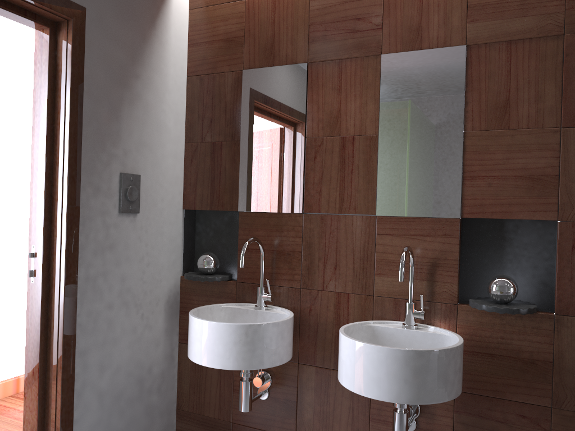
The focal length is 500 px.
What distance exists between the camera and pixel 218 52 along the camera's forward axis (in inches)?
90.4

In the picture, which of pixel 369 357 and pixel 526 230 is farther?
pixel 526 230

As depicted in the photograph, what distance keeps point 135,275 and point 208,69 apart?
3.28ft

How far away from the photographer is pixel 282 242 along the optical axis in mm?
2143

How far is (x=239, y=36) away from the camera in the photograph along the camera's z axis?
225 cm

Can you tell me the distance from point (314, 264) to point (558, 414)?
3.32ft

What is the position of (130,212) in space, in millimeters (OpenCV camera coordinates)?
(-646, -10, 2049)

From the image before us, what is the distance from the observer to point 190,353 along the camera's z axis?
1892mm

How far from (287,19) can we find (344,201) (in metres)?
0.83

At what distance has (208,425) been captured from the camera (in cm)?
230

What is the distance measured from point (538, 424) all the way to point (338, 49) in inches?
62.2

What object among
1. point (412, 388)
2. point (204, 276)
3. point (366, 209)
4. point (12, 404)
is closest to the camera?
point (412, 388)

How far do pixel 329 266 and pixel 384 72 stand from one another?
0.80 metres

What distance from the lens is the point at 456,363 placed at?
61.7 inches

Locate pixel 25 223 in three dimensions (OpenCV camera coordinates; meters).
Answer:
(-1.78, 0.05, 3.38)

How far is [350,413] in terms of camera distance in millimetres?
2005

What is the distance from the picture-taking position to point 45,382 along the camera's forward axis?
5.93 feet

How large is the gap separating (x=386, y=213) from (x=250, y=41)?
3.23 feet

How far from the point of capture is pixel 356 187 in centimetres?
200

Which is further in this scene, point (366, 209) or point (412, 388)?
point (366, 209)

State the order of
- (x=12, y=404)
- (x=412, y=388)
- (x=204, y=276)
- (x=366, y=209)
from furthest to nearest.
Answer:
(x=12, y=404), (x=204, y=276), (x=366, y=209), (x=412, y=388)

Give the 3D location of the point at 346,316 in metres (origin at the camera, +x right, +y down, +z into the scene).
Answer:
(0.24, 0.41, 2.01)

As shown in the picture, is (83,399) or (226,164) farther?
(226,164)
